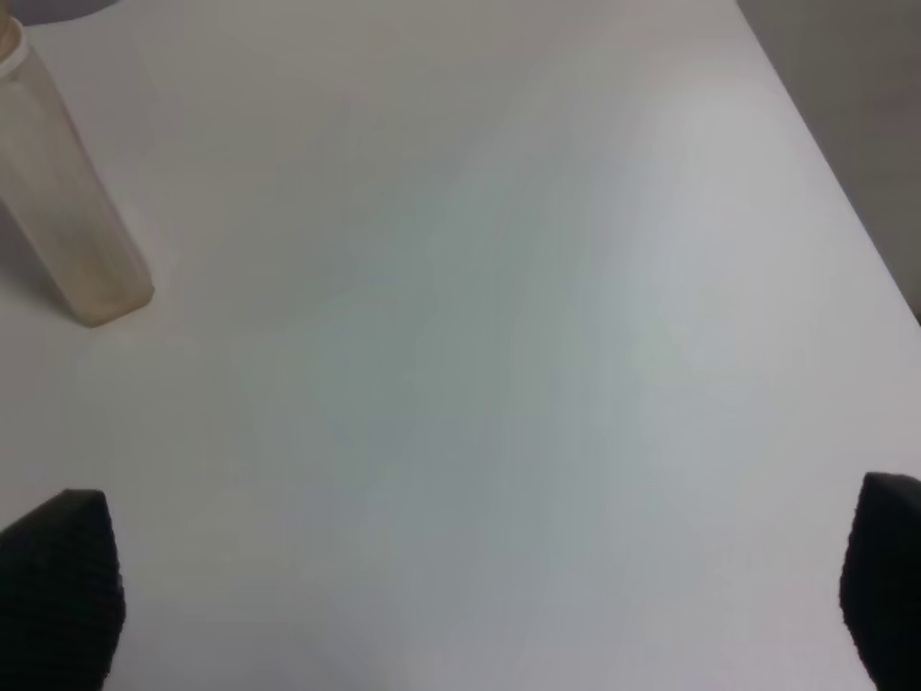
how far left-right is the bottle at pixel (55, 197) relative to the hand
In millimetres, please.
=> Looks like 206 millimetres to the left.
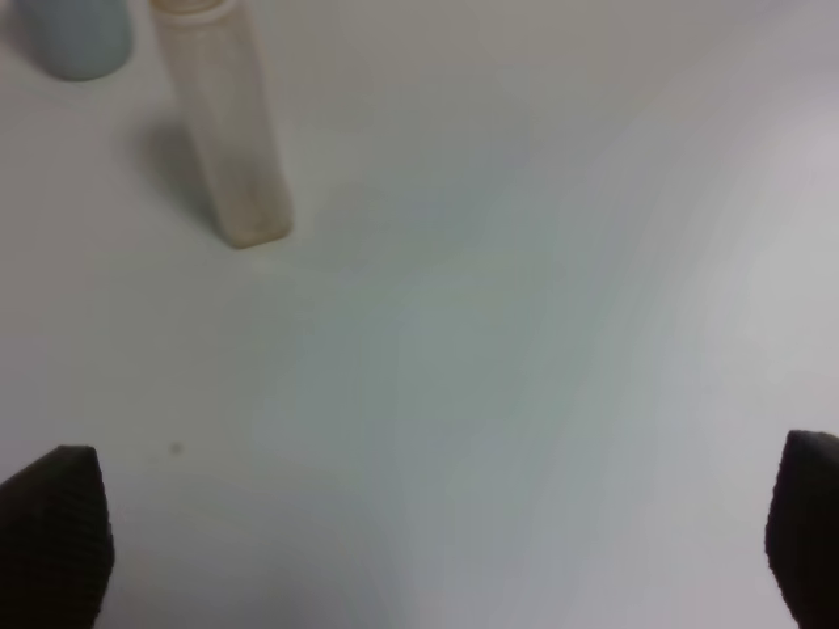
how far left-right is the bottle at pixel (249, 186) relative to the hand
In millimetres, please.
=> Looks like 96 millimetres to the left.
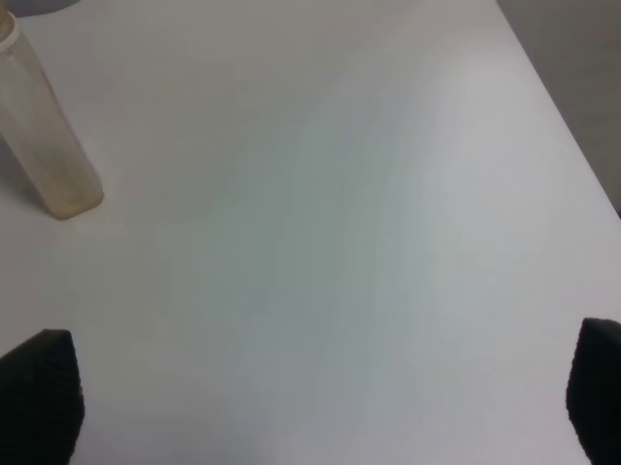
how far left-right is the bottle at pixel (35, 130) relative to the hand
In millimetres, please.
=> Looks like 206 millimetres to the left.
